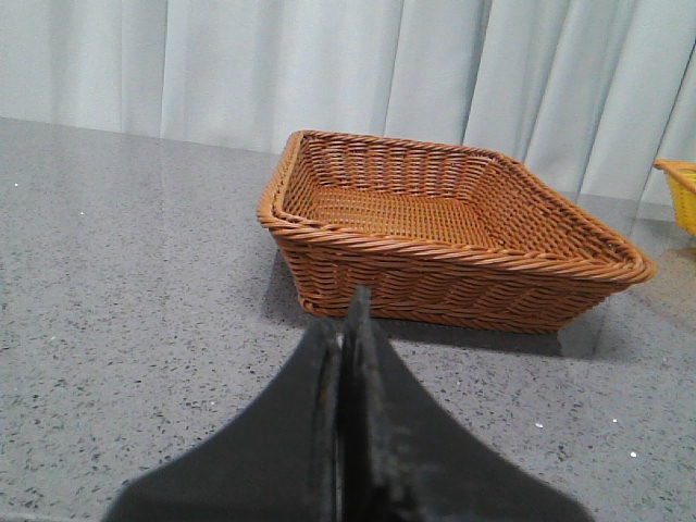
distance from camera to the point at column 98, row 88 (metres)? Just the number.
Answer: 0.753
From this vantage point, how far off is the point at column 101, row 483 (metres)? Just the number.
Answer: 0.202
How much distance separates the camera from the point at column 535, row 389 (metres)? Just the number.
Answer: 0.297
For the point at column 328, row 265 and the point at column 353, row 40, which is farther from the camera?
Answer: point at column 353, row 40
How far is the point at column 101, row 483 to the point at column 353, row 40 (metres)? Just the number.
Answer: 0.638
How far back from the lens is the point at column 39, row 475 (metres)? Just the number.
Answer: 0.201
